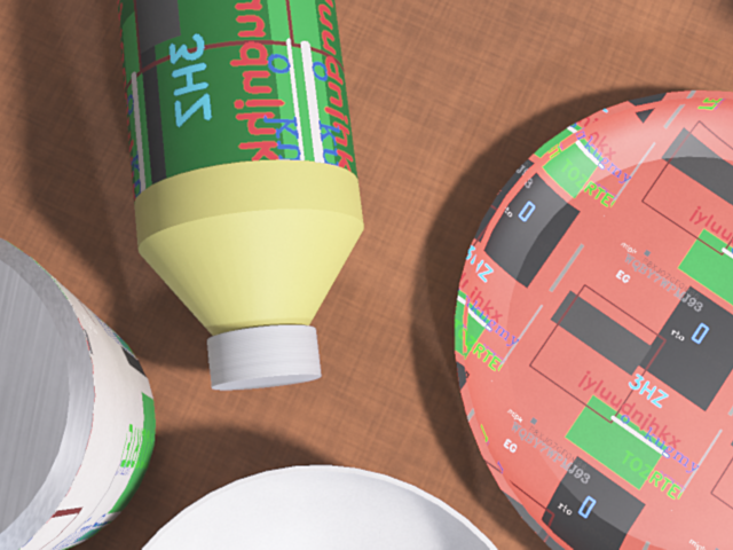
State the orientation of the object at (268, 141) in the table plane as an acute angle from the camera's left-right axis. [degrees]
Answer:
83°
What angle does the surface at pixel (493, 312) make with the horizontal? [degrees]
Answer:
21°
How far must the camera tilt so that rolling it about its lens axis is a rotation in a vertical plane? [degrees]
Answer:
77°
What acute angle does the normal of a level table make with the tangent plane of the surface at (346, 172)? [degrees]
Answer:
30°
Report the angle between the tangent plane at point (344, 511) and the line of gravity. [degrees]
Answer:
49°
